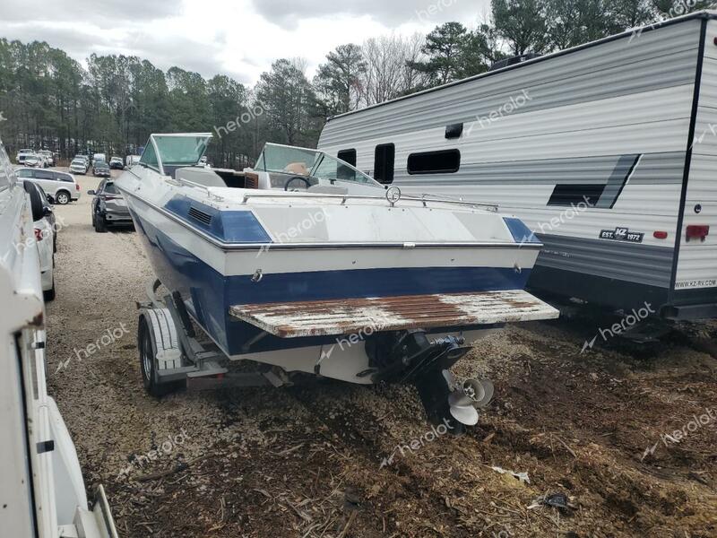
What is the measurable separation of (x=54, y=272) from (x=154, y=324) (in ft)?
17.2

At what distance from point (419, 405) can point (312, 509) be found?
1.40 m

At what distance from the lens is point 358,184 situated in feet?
17.3

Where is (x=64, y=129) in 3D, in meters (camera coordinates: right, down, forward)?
(-31.78, -15.04, 53.19)

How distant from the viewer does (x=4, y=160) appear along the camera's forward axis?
3.64 metres

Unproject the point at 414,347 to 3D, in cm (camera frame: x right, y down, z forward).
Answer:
(33, 46, 286)

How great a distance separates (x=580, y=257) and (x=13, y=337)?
498 centimetres

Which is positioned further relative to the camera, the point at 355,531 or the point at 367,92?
the point at 367,92

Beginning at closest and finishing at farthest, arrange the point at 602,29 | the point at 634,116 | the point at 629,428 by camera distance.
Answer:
1. the point at 629,428
2. the point at 634,116
3. the point at 602,29

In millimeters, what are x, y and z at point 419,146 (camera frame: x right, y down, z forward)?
(899, -1792, 7219)

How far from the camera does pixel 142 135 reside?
50438 millimetres

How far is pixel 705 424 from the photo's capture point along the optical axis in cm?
357

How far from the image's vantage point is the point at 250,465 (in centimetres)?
292

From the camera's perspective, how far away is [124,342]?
4848 millimetres

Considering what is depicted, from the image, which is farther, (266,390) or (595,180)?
(595,180)

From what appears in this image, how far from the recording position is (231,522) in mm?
2438

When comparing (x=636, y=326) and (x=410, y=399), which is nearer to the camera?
(x=410, y=399)

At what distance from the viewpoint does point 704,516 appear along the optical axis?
8.13 feet

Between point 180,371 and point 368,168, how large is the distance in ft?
19.3

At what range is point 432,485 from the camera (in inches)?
107

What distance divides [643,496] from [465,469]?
3.08ft

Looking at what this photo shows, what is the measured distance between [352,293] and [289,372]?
2.43 ft

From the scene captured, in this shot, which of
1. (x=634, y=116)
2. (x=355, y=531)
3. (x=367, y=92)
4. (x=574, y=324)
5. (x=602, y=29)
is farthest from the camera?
(x=367, y=92)
